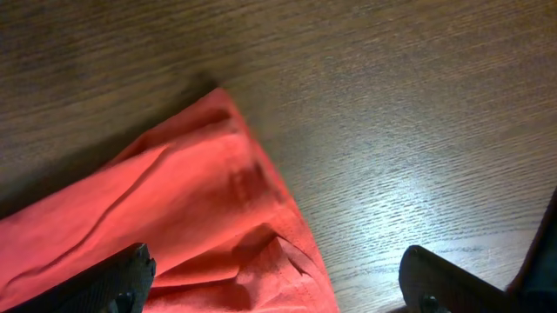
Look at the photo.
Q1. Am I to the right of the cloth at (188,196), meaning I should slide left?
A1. yep

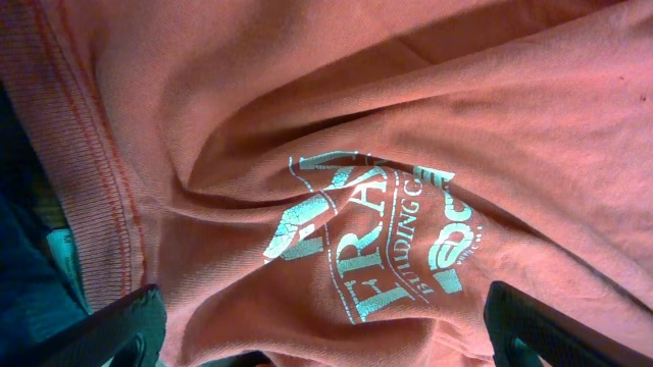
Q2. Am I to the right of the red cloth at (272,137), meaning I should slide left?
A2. yep

